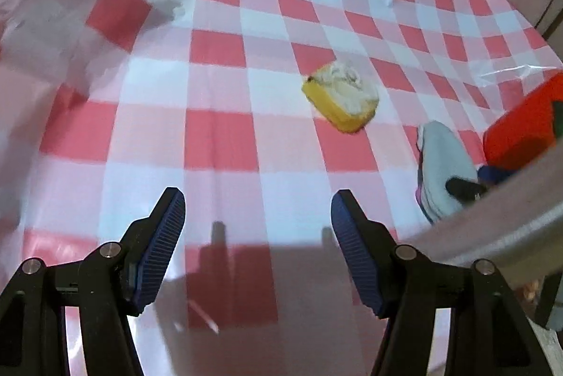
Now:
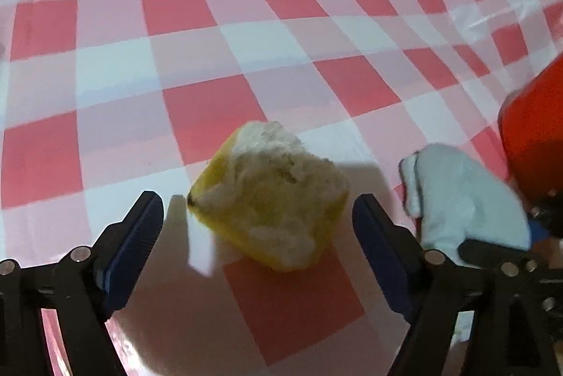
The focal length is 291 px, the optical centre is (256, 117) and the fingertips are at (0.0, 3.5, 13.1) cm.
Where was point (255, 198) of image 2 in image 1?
[338, 86]
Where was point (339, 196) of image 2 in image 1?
[375, 98]
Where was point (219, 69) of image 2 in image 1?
[320, 43]
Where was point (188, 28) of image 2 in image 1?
[304, 19]
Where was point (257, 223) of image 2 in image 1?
[338, 93]
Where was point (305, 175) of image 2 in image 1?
[363, 87]
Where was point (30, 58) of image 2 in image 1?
[210, 0]
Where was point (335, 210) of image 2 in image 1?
[374, 105]
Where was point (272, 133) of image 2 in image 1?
[349, 65]
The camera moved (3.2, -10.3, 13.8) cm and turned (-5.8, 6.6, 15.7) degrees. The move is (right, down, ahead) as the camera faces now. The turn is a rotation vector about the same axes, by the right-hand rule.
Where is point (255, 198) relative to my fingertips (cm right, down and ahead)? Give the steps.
In image 1: (338, 86)
Lens distortion: small
Without the rotation = (338, 86) rotated by (5.8, -6.6, -15.7) degrees = (289, 41)
Parallax in y = 41 - 198 = -157 px
Pixels from centre = 41 - 117 = -76 px
Depth = (focal length * move down - pixels from centre * move ahead) / parallax = (291 * (-10.3) - (-76) * 13.8) / (-157) = (-2997.3 - (-1048.8)) / (-157) = -1948.5 / (-157) = 12.4 cm
Right of the camera = (x - centre x) * depth / focal length = (255 - 256) * 12.4 / 291 = 0.0 cm
Down from the camera = (y - centre y) * depth / focal length = (198 - 117) * 12.4 / 291 = 3.5 cm
Offset = (right, down, depth) - fingertips = (0.0, 3.5, 12.4) - (0.0, 3.5, 13.1) = (0.0, 0.0, -0.7) cm
Between the fingers? yes
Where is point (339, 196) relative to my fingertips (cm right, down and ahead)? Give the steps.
In image 1: (375, 98)
Lens distortion: too large to triangulate
Depth by eye ~ 12.0 cm
Right of the camera ~ 3.6 cm
Down from the camera ~ 3.4 cm
Offset = (right, down, depth) - fingertips = (3.6, 3.4, 12.0) - (0.0, 3.5, 13.1) = (3.6, -0.1, -1.1) cm
Between the fingers? maybe
